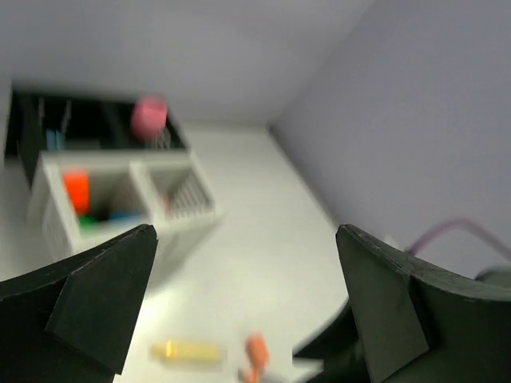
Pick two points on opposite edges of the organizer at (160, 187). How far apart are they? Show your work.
Actual span ≈ 21.7 cm
Opposite edges: (29, 205), (217, 205)
Span in the image = 217 - 29 = 188 px
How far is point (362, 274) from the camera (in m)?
0.112
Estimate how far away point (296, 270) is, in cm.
62.6
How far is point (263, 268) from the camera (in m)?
0.578
